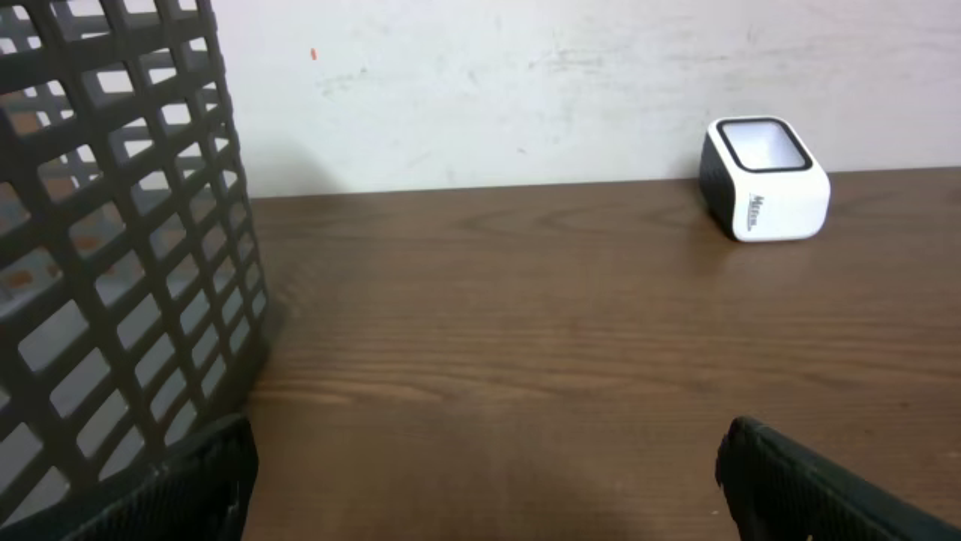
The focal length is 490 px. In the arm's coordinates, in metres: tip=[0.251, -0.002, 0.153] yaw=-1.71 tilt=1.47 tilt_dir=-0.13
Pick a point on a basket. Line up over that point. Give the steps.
Basket: pixel (105, 257)
Where the gripper would land: below the picture
Error right in the picture ≈ -0.143 m
Error up in the picture ≈ 0.094 m
Picture right, in the arm's axes = (cos(yaw), sin(yaw)) = (cos(-1.71), sin(-1.71)) = (-0.139, -0.990)
Picture up, in the arm's axes = (-sin(yaw), cos(yaw)) = (0.990, -0.139)
Move = error right · picture right + error up · picture up = -0.143 · (-0.139, -0.990) + 0.094 · (0.990, -0.139) = (0.113, 0.129) m
Target = tip + move = (0.251, -0.002) + (0.113, 0.129) = (0.364, 0.127) m
Distance to move = √(0.113² + 0.129²) = 0.171 m
Lined up already (within 0.02 m)? 0.171 ≥ 0.02, so no
